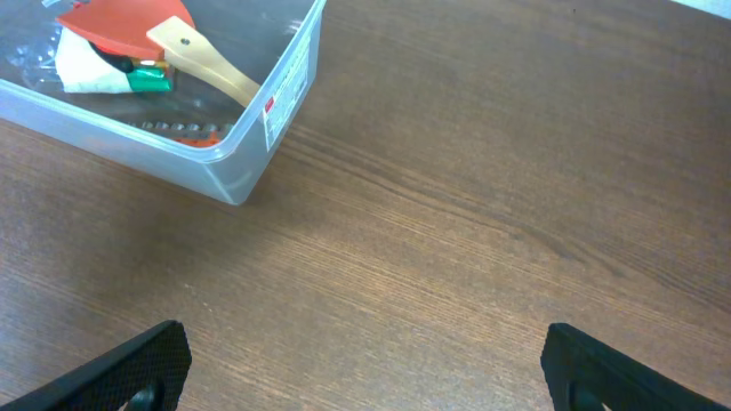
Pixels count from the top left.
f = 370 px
### what depth is the point at x=578, y=315 at
Options: 0.07 metres | 0.30 metres | 0.15 metres
0.30 metres

### what depth is the point at x=390, y=329 at
Options: 0.15 metres | 0.28 metres
0.28 metres

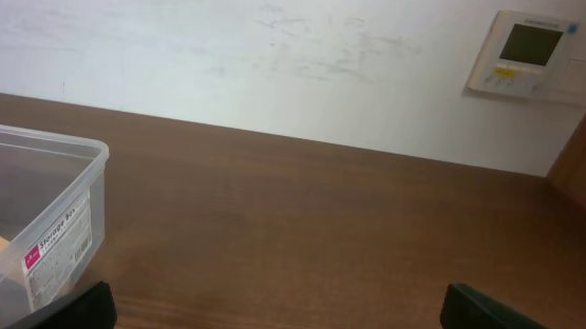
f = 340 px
### what depth is the point at x=23, y=146 at
Options: 0.58 metres | 0.28 metres
0.28 metres

### what depth is the point at x=220, y=39 at
Options: 0.55 metres | 0.28 metres
0.55 metres

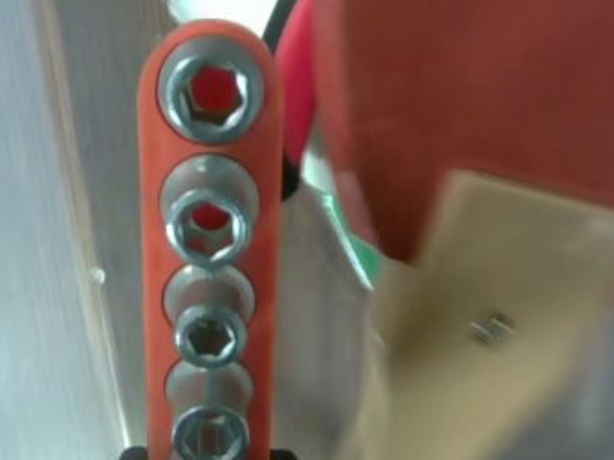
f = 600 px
### what depth is the point at x=28, y=134 at
Options: 0.16 metres | 0.11 metres | 0.08 metres
0.16 metres

### what depth is the point at x=387, y=208 at
Options: 0.10 metres | 0.20 metres
0.10 metres

